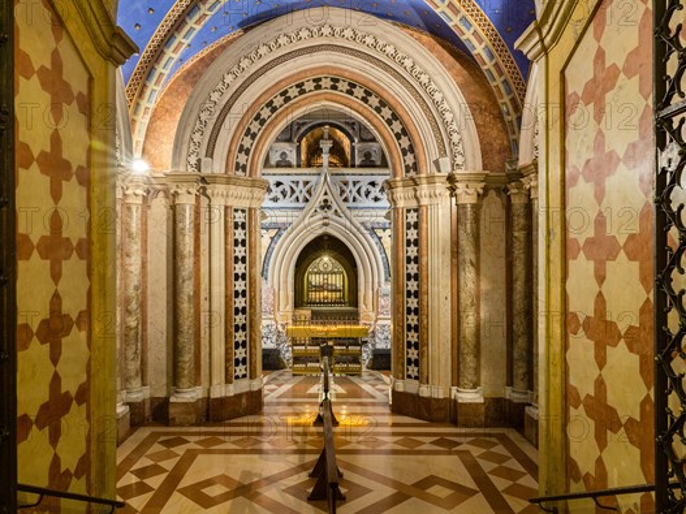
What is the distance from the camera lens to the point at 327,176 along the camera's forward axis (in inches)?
543

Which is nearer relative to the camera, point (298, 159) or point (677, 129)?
point (677, 129)

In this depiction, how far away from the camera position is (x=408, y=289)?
829 cm

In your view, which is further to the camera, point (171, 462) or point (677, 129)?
point (171, 462)

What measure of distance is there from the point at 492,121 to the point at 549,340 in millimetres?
5216

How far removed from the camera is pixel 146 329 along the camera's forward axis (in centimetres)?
762

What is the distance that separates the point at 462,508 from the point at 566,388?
8.60 ft

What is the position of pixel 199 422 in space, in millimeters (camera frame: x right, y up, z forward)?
(-2078, -2397, 7657)

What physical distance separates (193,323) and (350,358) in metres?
5.85

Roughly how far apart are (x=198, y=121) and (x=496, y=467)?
604 cm

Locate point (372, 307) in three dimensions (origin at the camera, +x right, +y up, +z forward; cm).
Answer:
(77, -132, 1391)

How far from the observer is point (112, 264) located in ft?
10.8

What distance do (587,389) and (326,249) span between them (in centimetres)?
1276

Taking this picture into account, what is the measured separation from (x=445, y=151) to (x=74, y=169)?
19.4 feet

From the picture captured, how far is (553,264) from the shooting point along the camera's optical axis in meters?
3.21

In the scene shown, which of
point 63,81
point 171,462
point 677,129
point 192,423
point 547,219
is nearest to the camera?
point 677,129

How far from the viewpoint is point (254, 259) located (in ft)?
27.6

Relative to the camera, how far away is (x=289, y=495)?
533 cm

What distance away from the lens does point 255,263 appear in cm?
844

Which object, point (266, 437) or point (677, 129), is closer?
point (677, 129)

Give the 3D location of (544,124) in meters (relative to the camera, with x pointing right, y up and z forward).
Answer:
(1.23, 0.81, 3.29)

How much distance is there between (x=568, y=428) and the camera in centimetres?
307

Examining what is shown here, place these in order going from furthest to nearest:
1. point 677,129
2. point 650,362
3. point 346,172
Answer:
point 346,172 > point 650,362 > point 677,129
